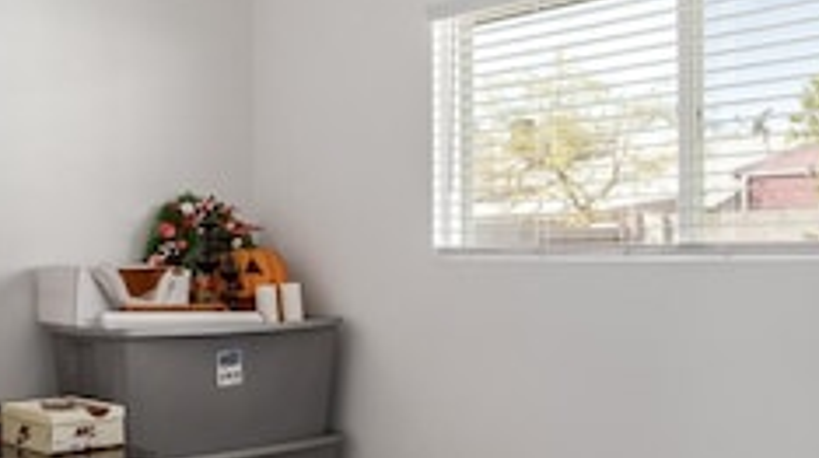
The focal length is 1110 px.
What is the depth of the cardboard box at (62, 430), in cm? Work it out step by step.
Edge pixels: (0, 426), (126, 426)
Physical size ≈ 38.2 cm
Apparent size = 126 - 0 = 126 px
Depth = focal length * physical size / apparent size = 1110 * 38.2 / 126 = 336.5 cm
